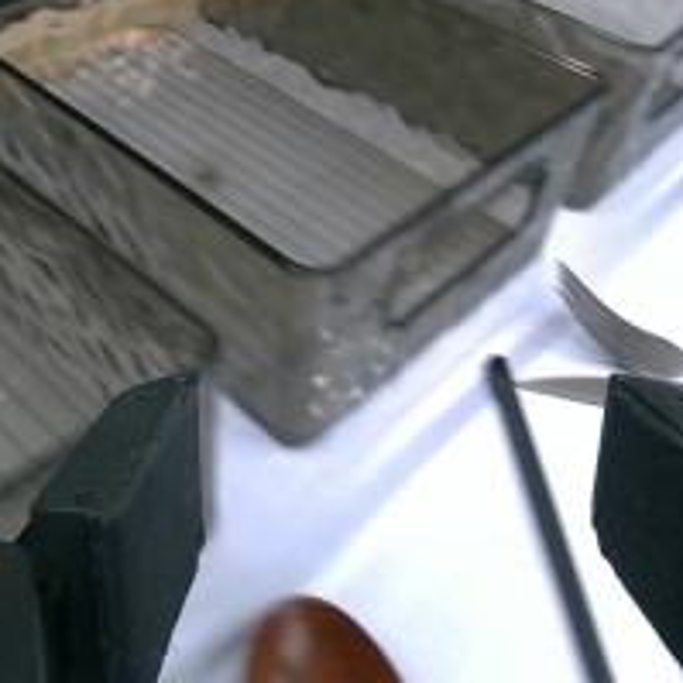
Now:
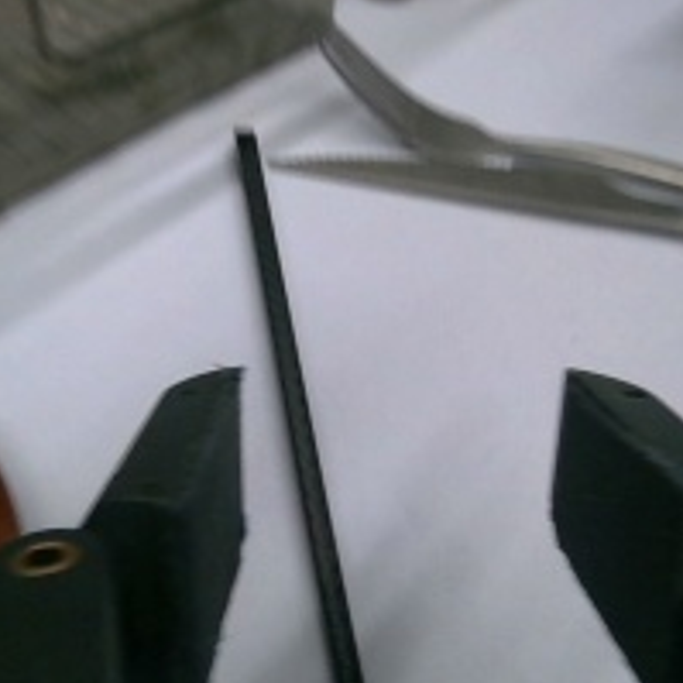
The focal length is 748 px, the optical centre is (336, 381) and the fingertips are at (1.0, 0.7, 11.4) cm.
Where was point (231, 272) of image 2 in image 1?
[506, 486]
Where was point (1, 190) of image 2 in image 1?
[331, 418]
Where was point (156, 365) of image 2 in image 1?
[466, 571]
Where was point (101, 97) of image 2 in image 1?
[403, 341]
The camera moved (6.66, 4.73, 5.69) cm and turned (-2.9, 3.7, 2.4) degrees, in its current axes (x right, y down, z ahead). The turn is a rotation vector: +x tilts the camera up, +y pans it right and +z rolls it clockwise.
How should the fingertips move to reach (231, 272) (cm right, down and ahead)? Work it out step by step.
In image 1: (506, 486)
Lens distortion: small
With the camera's turn undone = (506, 486) rotated by (2.9, -3.7, -2.4) degrees = (458, 440)
Disparity in x = 458 − 231 = 227 px
Pixels from centre = 458 − 336 = 122 px
Depth = (focal length × move right − pixels from centre × move ahead) ÷ disparity = (748 × 6.66 − 122 × 5.69) ÷ 227 = (4981.68 − 694.18) ÷ 227 = 4287.5 ÷ 227 = 18.9 cm
Right of the camera = (x − centre x) × depth ÷ focal length = (231 − 336) × 18.9 ÷ 748 = -2.7 cm
Down from the camera = (y − centre y) × depth ÷ focal length = (272 − 381) × 18.9 ÷ 748 = -2.8 cm
Offset = (right, down, depth) − fingertips = (-2.7, -2.8, 18.9) − (1.0, 0.7, 11.4) = (-3.7, -3.5, 7.5) cm
If I closed now, would that point be between the fingertips? no
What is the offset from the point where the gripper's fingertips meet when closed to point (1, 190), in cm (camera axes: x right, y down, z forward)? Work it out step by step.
In image 1: (331, 418)
Lens distortion: small
With the camera's turn undone = (331, 418) rotated by (2.9, -3.7, -2.4) degrees = (283, 381)
Disparity in x = 283 − 1 = 282 px
Pixels from centre = 283 − 336 = -53 px
Depth = (focal length × move right − pixels from centre × move ahead) ÷ disparity = (748 × 6.66 − (-53) × 5.69) ÷ 282 = (4981.68 − (-301.57)) ÷ 282 = 5283.25 ÷ 282 = 18.7 cm
Right of the camera = (x − centre x) × depth ÷ focal length = (1 − 336) × 18.7 ÷ 748 = -8.4 cm
Down from the camera = (y − centre y) × depth ÷ focal length = (190 − 381) × 18.7 ÷ 748 = -4.8 cm
Offset = (right, down, depth) − fingertips = (-8.4, -4.8, 18.7) − (1.0, 0.7, 11.4) = (-9.4, -5.5, 7.3) cm
If I closed now, would that point be between the fingertips? no
